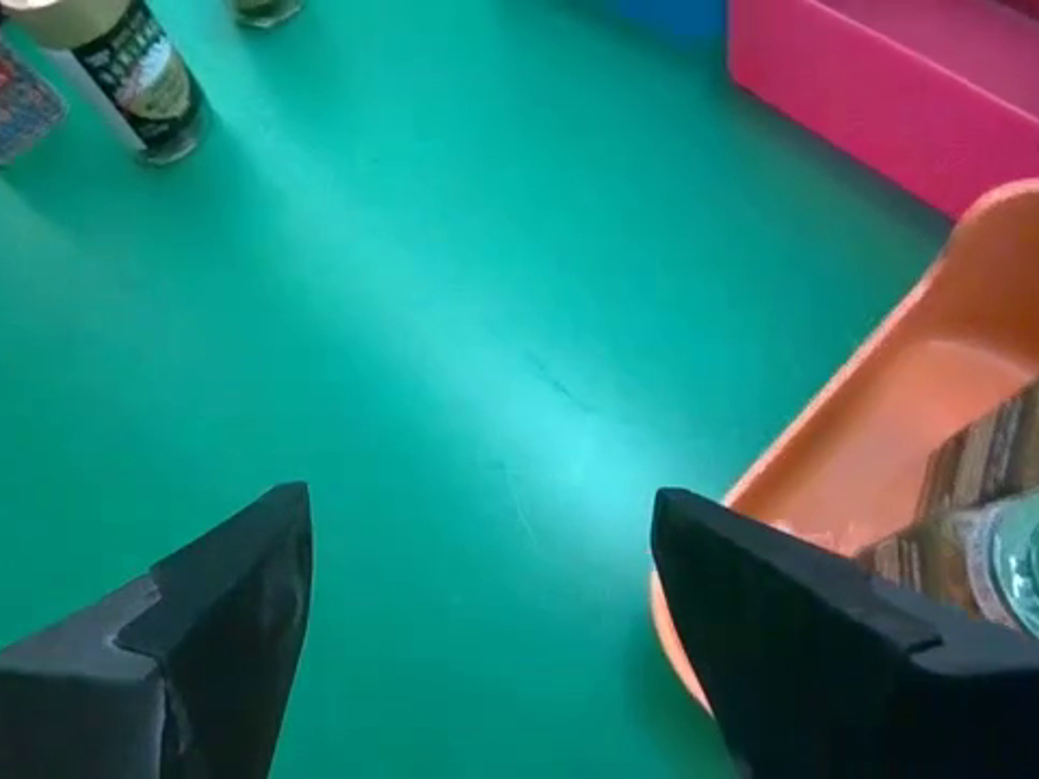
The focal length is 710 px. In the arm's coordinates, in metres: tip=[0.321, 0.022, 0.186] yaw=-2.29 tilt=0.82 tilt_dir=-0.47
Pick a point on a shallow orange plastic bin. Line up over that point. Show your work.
Shallow orange plastic bin: pixel (998, 321)
Where the gripper would land: (573, 635)
Gap right in the image ≈ 0.171 m
Gap up in the image ≈ 0.108 m
Image right, in the arm's axes = (cos(yaw), sin(yaw)) = (cos(-2.29), sin(-2.29)) = (-0.659, -0.752)
Image up, in the arm's axes = (-sin(yaw), cos(yaw)) = (0.752, -0.659)
Move = gap right × image right + gap up × image up = 0.171 × (-0.659, -0.752) + 0.108 × (0.752, -0.659) = (-0.031, -0.200) m
Goal = tip + move = (0.321, 0.022) + (-0.031, -0.200) = (0.290, -0.178) m
Distance to move = √((-0.031)² + (-0.200)²) = 0.202 m
Lined up already (within 0.02 m)? 0.202 ≥ 0.02, so no
